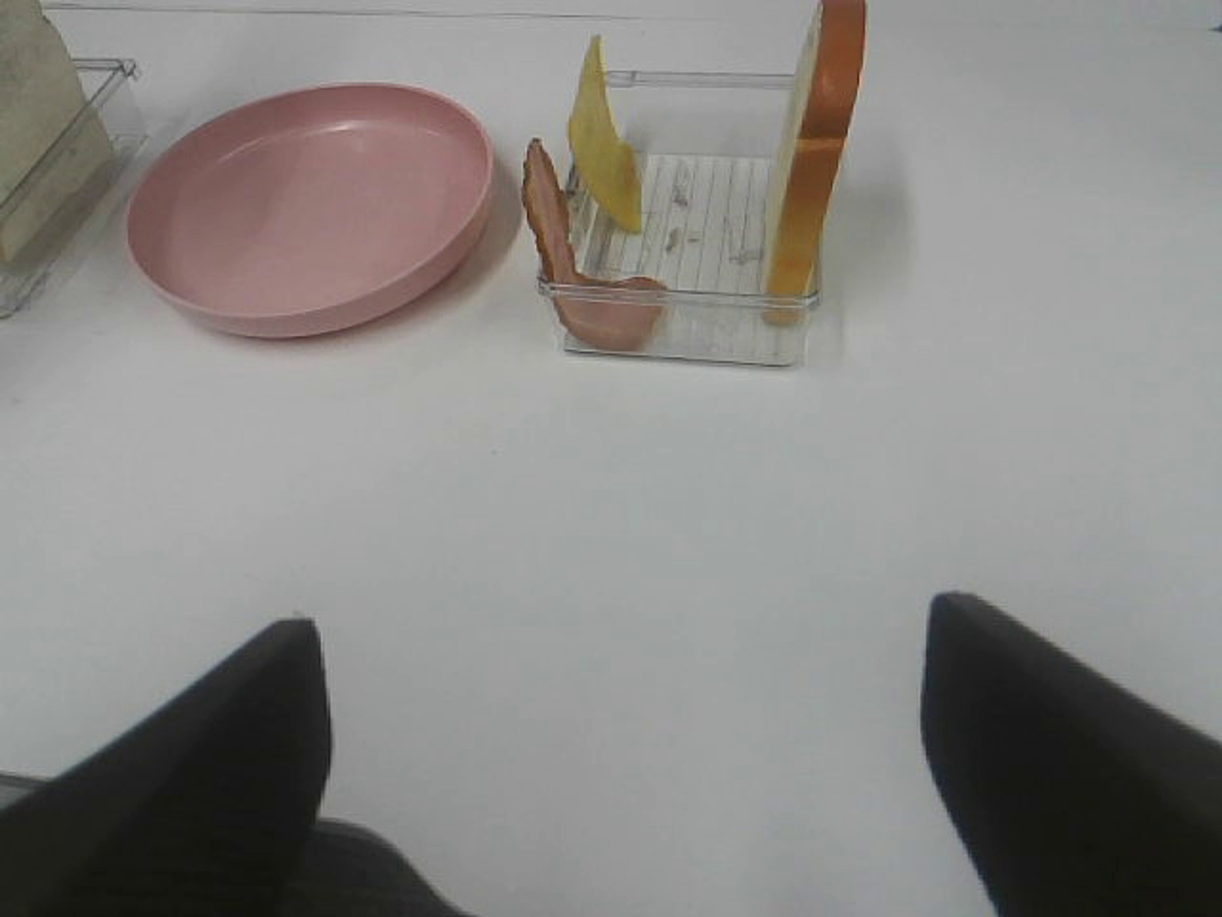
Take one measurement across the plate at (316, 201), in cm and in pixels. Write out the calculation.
Physical span ≈ 20.0 cm
Edge pixels: (127, 246), (496, 179)
Apparent span = √((496 - 127)² + (246 - 179)²) = 375 px
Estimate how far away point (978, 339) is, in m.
0.476
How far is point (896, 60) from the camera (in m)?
0.637
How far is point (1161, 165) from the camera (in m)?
0.553
